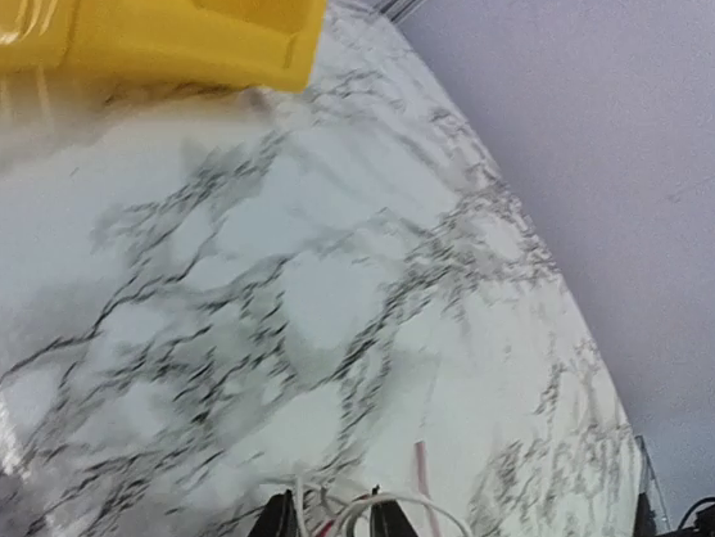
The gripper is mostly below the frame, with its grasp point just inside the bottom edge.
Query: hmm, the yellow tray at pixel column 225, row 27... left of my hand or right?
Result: The yellow tray at pixel column 225, row 27 lies to the gripper's left.
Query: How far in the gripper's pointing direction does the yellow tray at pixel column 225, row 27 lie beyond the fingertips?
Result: Depth-wise, along the approach, the yellow tray at pixel column 225, row 27 lies in front of the fingers by 13.0 cm.
